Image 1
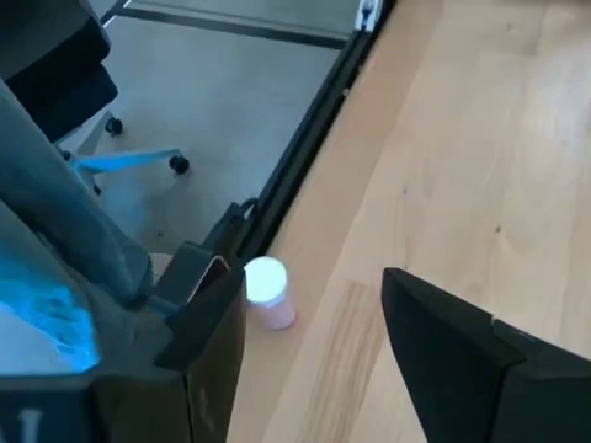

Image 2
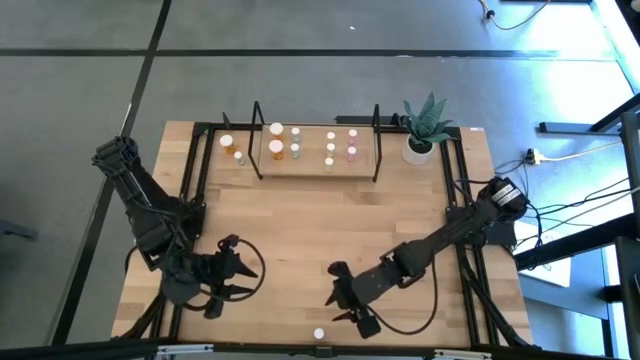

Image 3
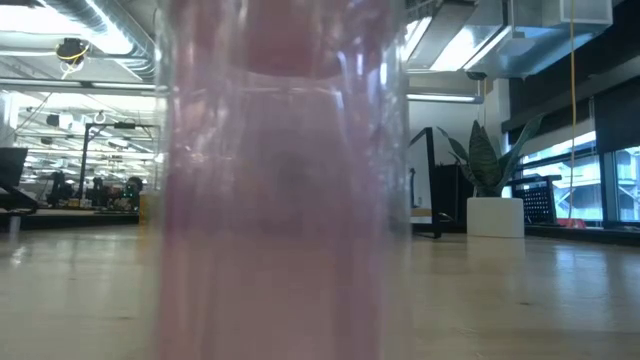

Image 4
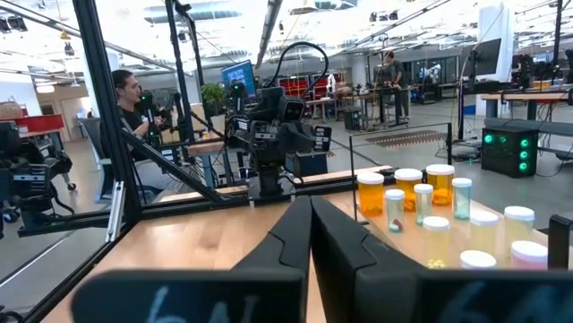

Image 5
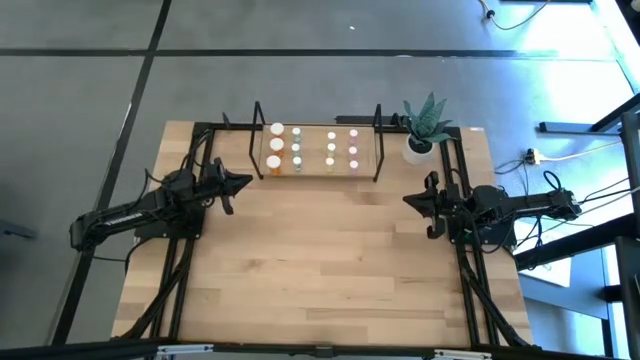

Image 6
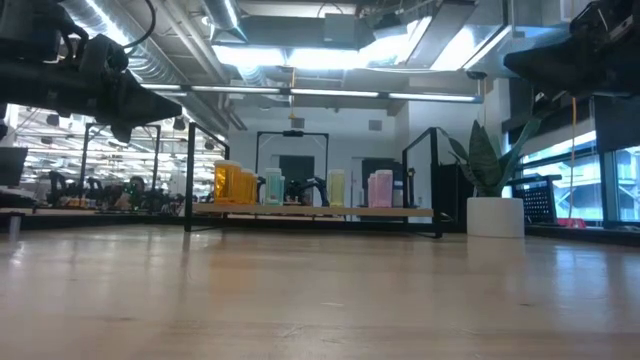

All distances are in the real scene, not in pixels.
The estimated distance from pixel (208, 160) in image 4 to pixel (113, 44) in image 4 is 319.1 cm.
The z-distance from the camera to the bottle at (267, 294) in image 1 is 21.2 cm.
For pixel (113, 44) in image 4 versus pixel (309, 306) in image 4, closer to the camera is pixel (309, 306) in image 4.
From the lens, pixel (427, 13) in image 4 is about 465.2 cm away.
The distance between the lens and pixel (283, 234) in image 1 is 30.0 cm.
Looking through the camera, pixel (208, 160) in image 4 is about 203.9 cm away.
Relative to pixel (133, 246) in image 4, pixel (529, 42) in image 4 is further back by 337.4 cm.
